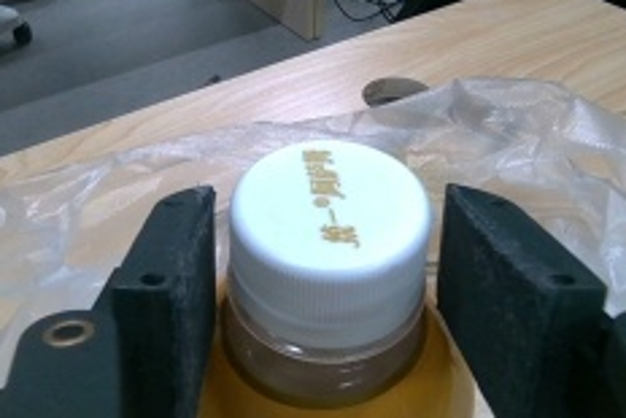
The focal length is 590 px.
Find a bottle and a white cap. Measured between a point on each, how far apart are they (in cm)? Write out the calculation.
Bottle: pixel (335, 397), depth: about 7.8 cm
White cap: pixel (327, 200), depth: about 7.3 cm
Offset across the image: about 2.6 cm
Depth offset = 7.8 - 7.3 = 0.5 cm
Distance = sqrt(offset across the image^2 + depth offset^2) = sqrt(2.6^2 + 0.5^2) = 2.6 cm
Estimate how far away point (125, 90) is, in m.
1.529
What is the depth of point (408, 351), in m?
0.081
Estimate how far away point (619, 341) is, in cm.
6.4
